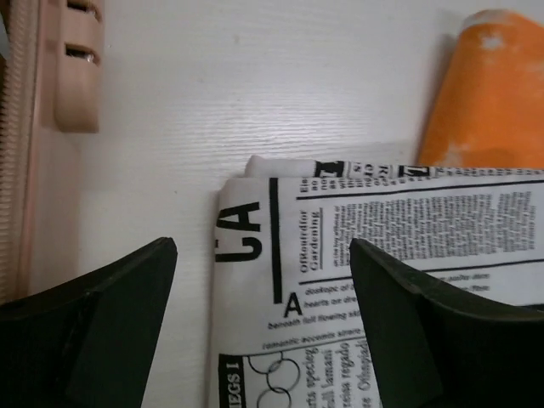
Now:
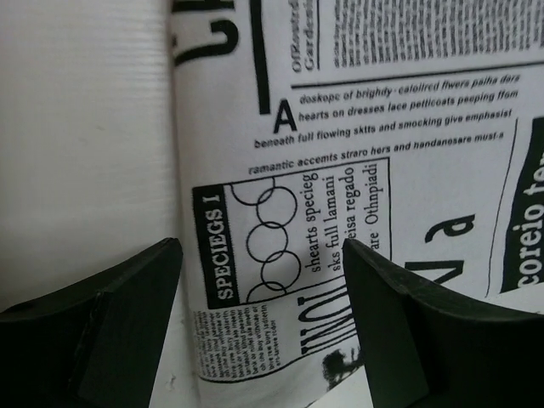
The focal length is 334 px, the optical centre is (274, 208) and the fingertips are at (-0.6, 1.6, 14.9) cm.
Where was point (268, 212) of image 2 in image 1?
[276, 379]
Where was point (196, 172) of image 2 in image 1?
[223, 343]
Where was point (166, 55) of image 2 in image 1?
[210, 254]
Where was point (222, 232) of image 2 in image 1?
[239, 393]
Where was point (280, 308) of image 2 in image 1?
out of view
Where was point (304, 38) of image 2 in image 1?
[310, 249]
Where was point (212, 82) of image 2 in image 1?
[239, 279]
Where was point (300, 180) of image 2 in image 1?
[303, 354]
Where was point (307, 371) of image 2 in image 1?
out of view
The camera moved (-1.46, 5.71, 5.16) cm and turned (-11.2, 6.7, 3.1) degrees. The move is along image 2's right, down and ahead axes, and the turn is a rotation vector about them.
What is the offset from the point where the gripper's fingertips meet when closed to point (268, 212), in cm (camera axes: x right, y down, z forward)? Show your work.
Match in image 1: (276, 379)
Lens distortion: small
Without the rotation = (276, 379) rotated by (11.2, -6.7, -3.1) degrees = (245, 304)
Parallax in y = 304 - 212 = 92 px
Pixels from centre = 304 - 208 = 96 px
Depth = (focal length * move down - pixels from centre * move ahead) / parallax = (334 * 5.71 - 96 * 5.16) / 92 = (1907.14 - 495.36) / 92 = 1411.78 / 92 = 15.3 cm
Right of the camera = (x - centre x) * depth / focal length = (268 - 274) * 15.3 / 334 = -0.3 cm
Down from the camera = (y - centre y) * depth / focal length = (212 - 208) * 15.3 / 334 = 0.2 cm
From the fingertips = (right, down, depth) - fingertips = (-0.3, 0.2, 15.3) - (-0.6, 1.6, 14.9) = (0.3, -1.4, 0.4) cm
Would the fingertips close on that exact spot? maybe
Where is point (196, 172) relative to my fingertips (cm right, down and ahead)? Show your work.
Match in image 1: (223, 343)
Lens distortion: small
Without the rotation = (223, 343) rotated by (11.2, -6.7, -3.1) degrees = (192, 277)
Parallax in y = 277 - 172 = 105 px
Pixels from centre = 277 - 208 = 69 px
Depth = (focal length * move down - pixels from centre * move ahead) / parallax = (334 * 5.71 - 69 * 5.16) / 105 = (1907.14 - 356.04) / 105 = 1551.1 / 105 = 14.8 cm
Right of the camera = (x - centre x) * depth / focal length = (196 - 274) * 14.8 / 334 = -3.5 cm
Down from the camera = (y - centre y) * depth / focal length = (172 - 208) * 14.8 / 334 = -1.6 cm
From the fingertips = (right, down, depth) - fingertips = (-3.5, -1.6, 14.8) - (-0.6, 1.6, 14.9) = (-2.9, -3.2, -0.1) cm
Would the fingertips close on that exact spot? no
